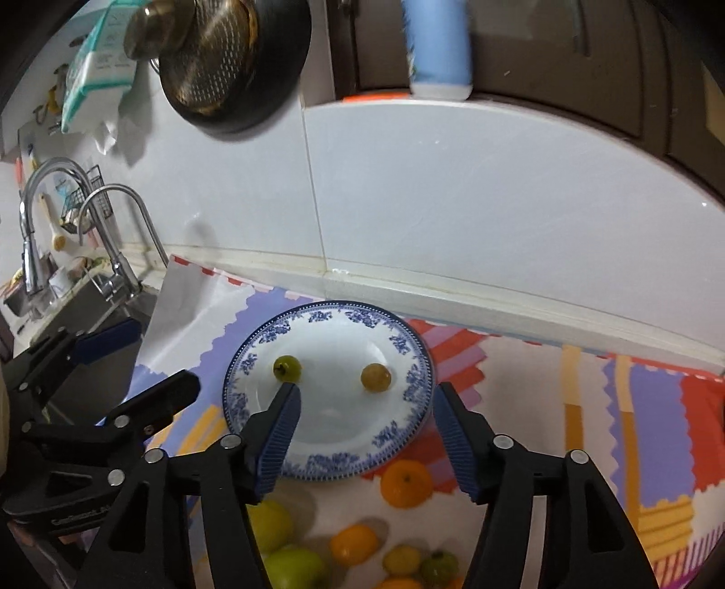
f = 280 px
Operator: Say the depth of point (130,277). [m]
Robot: 0.455 m
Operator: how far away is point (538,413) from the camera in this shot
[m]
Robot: 0.228 m
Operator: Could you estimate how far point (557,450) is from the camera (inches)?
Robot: 7.7 in
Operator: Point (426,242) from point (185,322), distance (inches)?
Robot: 14.3 in
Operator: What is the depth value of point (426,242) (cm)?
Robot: 28.1 cm
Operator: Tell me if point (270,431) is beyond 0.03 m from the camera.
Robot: Yes
